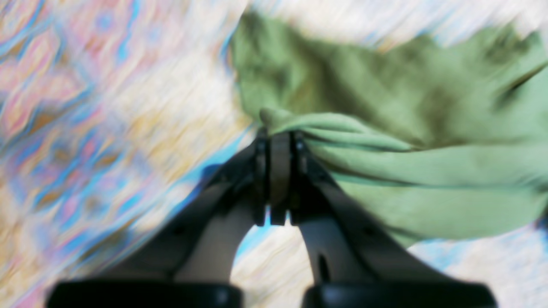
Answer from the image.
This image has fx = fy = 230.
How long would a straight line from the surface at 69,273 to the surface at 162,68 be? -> 18.1 cm
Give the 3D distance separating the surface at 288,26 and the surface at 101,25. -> 18.2 cm
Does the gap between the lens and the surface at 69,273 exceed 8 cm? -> yes
